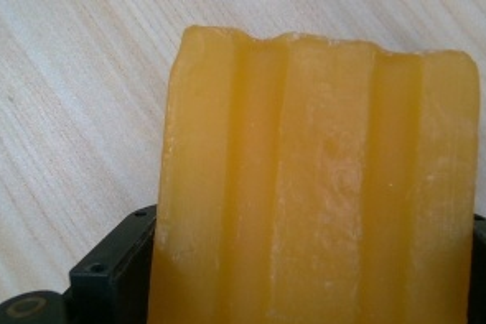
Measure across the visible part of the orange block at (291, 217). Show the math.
Physical size ~ 6.3 cm
Edges: (158, 209), (472, 230)
Size in pixels = sqrt((472 - 158)**2 + (230 - 209)**2) = 315 px
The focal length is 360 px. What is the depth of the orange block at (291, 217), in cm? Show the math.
Depth = focal length * physical size / size in pixels = 360 * 6.3 / 315 = 7.2 cm
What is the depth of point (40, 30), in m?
0.10
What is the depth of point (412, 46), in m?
0.11
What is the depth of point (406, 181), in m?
0.07
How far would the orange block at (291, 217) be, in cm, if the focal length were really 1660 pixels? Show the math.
Depth = focal length * physical size / size in pixels = 1660 * 6.3 / 315 = 33.2 cm
